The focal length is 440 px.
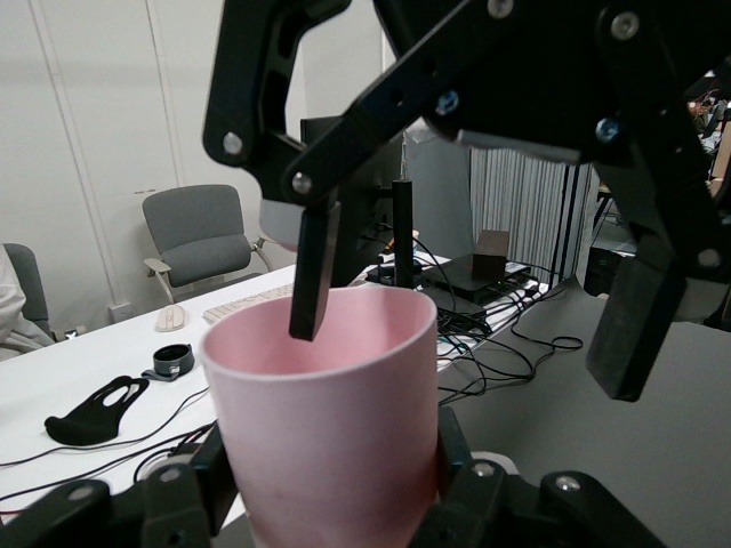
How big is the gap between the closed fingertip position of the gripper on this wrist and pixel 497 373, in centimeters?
71.6

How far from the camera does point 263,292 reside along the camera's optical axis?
1205mm

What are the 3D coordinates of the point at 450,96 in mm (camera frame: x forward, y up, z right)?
(108, 45, 20)

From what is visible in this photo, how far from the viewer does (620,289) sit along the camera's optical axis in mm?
140

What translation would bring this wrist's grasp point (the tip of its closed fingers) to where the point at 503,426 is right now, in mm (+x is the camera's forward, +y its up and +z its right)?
(530, -170, 221)

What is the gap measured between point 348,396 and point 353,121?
66mm

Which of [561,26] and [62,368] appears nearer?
[561,26]

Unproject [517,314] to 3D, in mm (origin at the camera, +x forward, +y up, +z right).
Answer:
(1046, -85, 352)

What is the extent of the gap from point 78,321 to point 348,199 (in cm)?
176.3

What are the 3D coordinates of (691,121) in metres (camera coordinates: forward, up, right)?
(0.103, 0.037, 0.076)

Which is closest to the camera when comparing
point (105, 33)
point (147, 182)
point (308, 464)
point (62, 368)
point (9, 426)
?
point (308, 464)

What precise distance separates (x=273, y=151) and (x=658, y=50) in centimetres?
9.6

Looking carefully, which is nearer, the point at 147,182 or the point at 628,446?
the point at 628,446

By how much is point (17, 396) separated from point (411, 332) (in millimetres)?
962

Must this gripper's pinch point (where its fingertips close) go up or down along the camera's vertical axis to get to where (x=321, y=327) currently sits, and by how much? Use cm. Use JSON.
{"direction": "up", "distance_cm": 4.6}

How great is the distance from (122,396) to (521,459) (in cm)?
68.8

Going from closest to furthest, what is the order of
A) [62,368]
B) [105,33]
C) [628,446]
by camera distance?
[628,446], [62,368], [105,33]

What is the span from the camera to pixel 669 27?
0.106 m

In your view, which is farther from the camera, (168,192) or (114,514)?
(168,192)

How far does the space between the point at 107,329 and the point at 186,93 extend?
4.715 feet

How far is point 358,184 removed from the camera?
84.1 centimetres

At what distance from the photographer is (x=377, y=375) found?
0.322 ft

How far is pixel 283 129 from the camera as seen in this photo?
0.128 metres

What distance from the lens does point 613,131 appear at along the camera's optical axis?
0.109 metres

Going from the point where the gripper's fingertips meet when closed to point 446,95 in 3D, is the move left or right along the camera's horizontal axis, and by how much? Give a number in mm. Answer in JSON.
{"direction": "right", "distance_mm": 29}

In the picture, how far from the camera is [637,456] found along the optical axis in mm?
629

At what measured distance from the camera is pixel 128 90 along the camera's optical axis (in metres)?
1.888
